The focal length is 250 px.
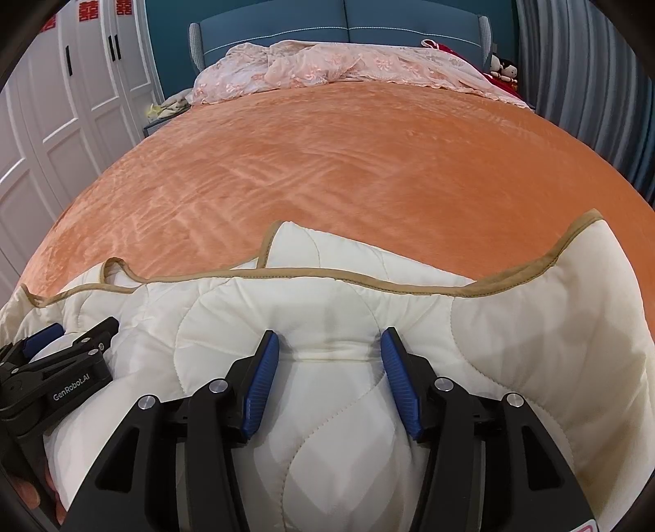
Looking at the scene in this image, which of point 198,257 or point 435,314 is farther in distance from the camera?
point 198,257

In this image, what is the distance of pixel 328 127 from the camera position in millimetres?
377

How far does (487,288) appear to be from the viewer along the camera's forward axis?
0.397ft

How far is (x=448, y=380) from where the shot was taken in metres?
0.073

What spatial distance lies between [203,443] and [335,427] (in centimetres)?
5.5

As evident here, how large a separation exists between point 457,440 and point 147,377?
0.463 ft

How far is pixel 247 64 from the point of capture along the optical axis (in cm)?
83.7

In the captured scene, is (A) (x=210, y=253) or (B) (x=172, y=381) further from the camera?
(A) (x=210, y=253)

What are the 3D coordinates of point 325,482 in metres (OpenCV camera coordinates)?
(-0.001, 0.076, 0.069)

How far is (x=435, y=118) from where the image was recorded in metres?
0.402

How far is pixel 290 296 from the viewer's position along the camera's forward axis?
12.8 centimetres

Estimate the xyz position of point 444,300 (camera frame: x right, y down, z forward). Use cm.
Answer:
(6.1, 1.3, 12.3)

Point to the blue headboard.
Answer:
(339, 29)

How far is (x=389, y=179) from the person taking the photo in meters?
0.237

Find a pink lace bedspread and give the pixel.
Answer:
[336,66]

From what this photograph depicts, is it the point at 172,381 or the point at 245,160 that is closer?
the point at 172,381

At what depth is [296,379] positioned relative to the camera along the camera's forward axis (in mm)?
104

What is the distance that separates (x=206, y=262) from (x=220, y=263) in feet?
0.045

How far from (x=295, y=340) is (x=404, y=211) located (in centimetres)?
14.1
